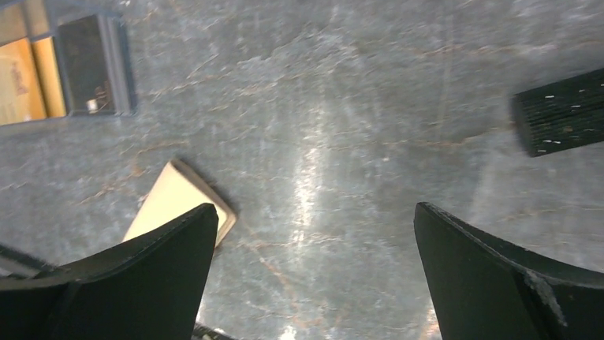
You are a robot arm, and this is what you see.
Question: Am I to the right of the black ribbed bar at pixel (589, 112), meaning I should slide left? Answer in JSON.
Answer: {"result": false}

Question: What distance along the pointing axis separates the jaws from the black ribbed bar at pixel (589, 112)? Report lengths in centimetres. Answer in JSON.
Answer: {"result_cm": 5.3}

Question: Please say if the card holder at pixel (178, 196) is on the left or right of the tool. Answer in JSON.
Answer: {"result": "left"}

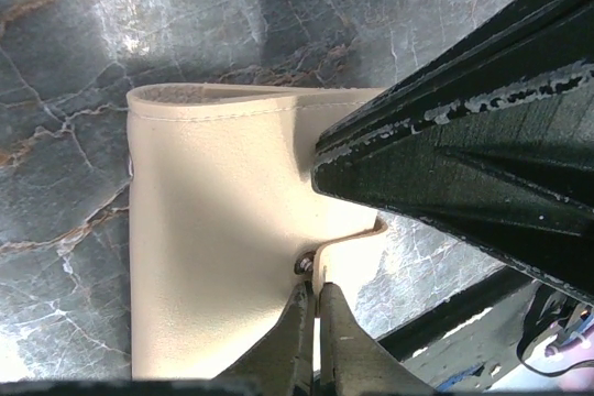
Question: Am I to the right of the card holder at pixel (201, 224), meaning I should slide left? Answer in JSON.
Answer: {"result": true}

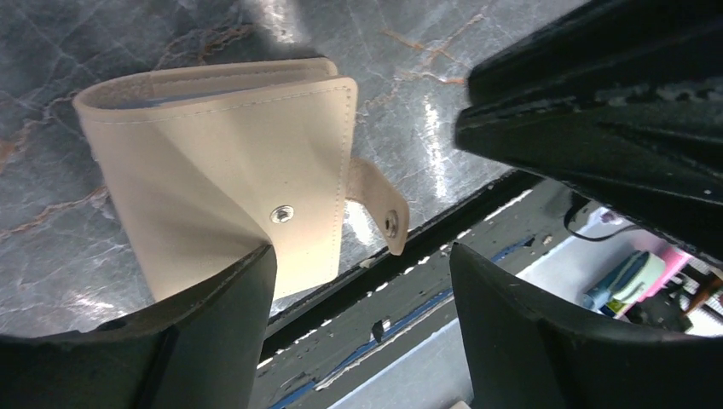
Question: Am I to the right of the card holder at pixel (222, 163), meaning I should slide left? Answer in JSON.
Answer: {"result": true}

